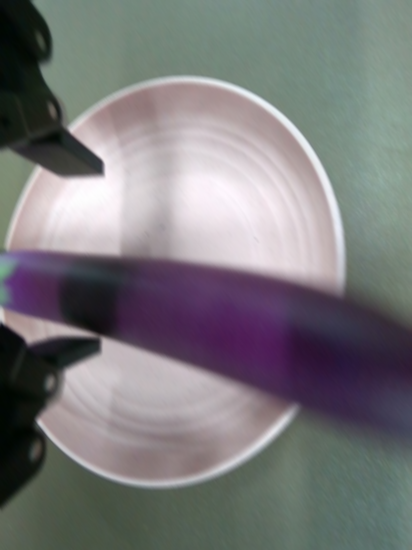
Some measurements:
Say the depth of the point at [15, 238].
Roughly 20.6cm.
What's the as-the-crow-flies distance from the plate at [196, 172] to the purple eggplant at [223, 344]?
Roughly 9.5cm.
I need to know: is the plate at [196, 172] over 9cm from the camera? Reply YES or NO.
YES.
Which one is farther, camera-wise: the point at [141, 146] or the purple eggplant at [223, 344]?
The point at [141, 146].
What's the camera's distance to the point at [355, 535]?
Roughly 13.3cm.
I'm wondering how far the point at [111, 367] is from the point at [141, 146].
Roughly 12.9cm.
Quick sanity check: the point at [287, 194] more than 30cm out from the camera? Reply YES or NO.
NO.
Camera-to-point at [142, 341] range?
Roughly 15.9cm.
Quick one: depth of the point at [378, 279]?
Roughly 14.1cm.
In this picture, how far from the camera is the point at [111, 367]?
Roughly 19.0cm.
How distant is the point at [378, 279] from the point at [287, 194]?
Roughly 5.4cm.
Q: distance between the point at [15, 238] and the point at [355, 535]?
Roughly 23.2cm.
